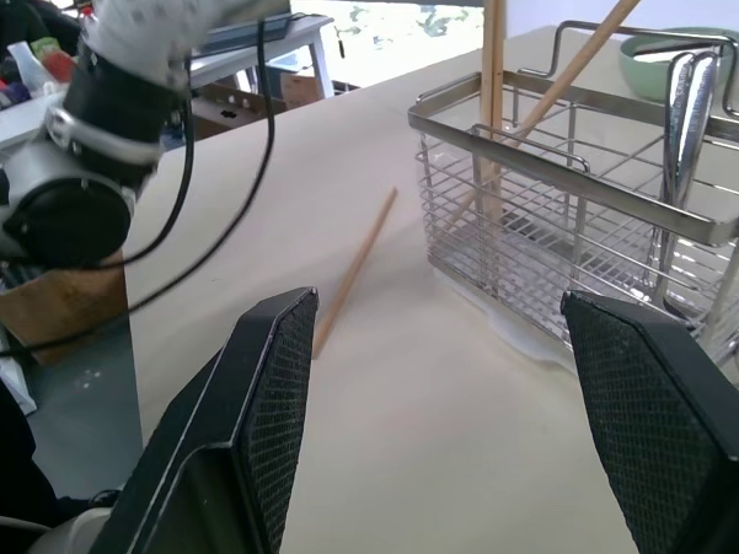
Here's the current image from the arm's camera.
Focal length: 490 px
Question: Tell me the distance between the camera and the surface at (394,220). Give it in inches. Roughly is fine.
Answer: Around 18 inches.

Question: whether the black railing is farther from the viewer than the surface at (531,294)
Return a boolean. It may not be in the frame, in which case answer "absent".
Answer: absent

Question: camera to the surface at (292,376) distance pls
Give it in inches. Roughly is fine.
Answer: About 3 inches from the camera.

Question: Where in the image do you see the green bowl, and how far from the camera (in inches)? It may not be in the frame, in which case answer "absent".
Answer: (644,75), 22 inches

